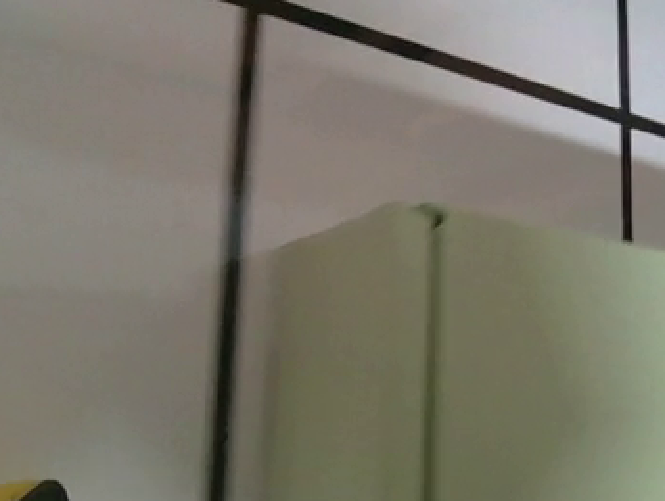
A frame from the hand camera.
**Check: the surface at (106, 37) nearer than 20 centimeters to camera?**
Yes

**Order the surface at (618, 313) and the surface at (455, 83) by distance to the camera: which is closest?**
surface at (618, 313)

**What is the depth value of the surface at (664, 70)? Answer in cm.**
19.5

**Judging from the image, how far is the surface at (403, 48) from the surface at (267, 310)? Answer in cm.**
6.1

**What is the depth value of the surface at (403, 48)? Answer in cm.**
15.4

